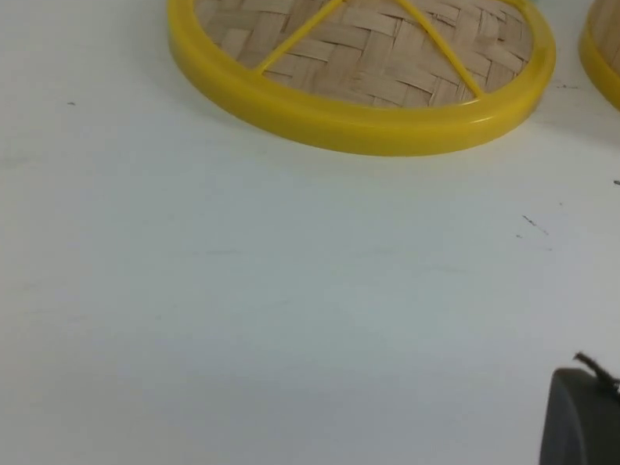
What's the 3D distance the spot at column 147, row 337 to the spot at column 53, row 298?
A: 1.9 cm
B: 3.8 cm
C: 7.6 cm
B
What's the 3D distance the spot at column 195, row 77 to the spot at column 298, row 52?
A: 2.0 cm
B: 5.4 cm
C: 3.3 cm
B
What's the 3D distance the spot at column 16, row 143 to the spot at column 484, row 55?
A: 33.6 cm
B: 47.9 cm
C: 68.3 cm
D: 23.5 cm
D
